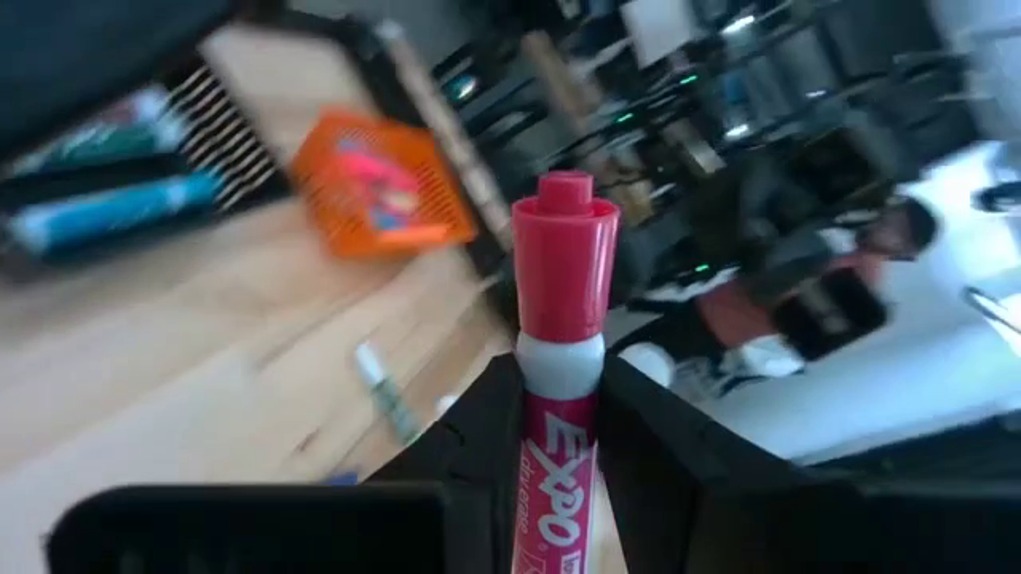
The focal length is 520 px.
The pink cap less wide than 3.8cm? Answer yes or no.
yes
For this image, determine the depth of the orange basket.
approx. 46.5cm
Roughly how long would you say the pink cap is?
approx. 2.9cm
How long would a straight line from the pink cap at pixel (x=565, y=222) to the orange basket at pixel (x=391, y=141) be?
approx. 42.1cm
